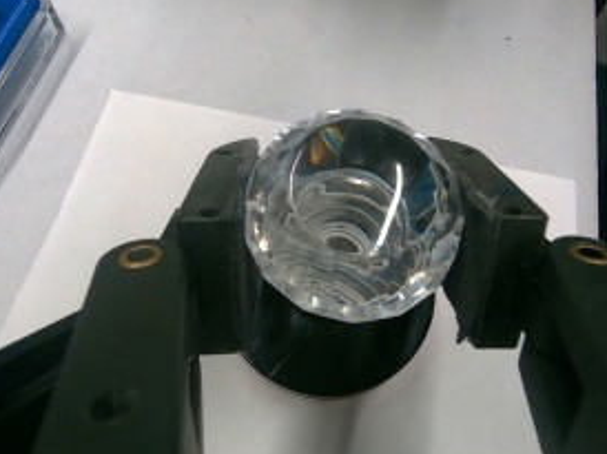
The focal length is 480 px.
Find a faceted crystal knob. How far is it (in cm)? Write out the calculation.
Pixel: (353, 218)
Endpoints: (246, 189), (457, 242)
Apparent size = sqrt((457 - 246)^2 + (242 - 189)^2) = 218 px
Actual size: about 3.8 cm
Distance from the camera = focal length * actual size / apparent size = 480 * 3.8 / 218 = 8.4 cm
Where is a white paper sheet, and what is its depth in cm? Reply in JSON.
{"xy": [439, 426], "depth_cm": 12.2}
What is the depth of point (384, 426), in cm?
12.1
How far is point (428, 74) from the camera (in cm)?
16.5
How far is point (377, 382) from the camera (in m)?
0.118
